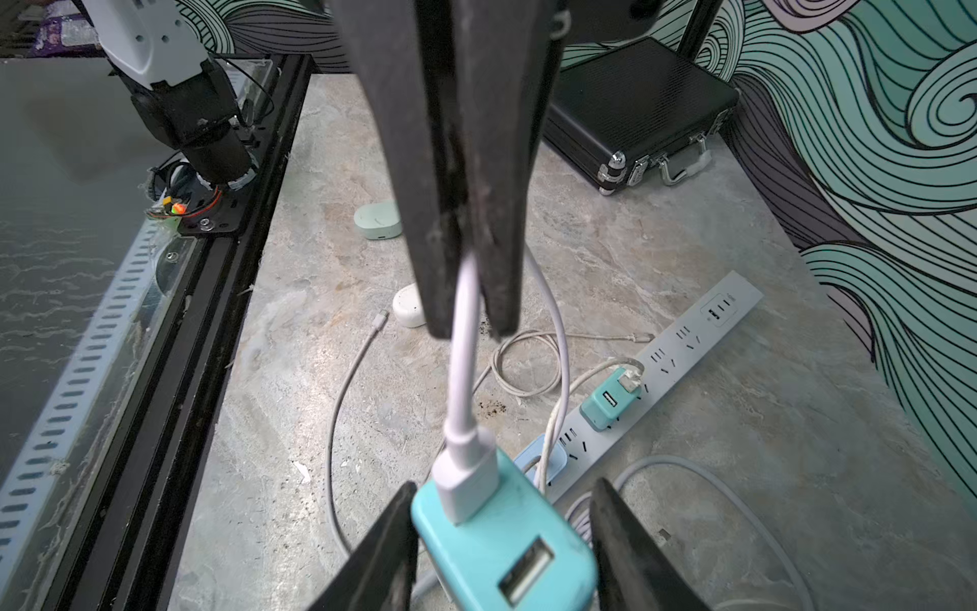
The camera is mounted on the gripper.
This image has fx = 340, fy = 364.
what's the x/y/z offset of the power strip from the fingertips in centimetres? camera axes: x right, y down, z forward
22.8, -3.1, 28.0
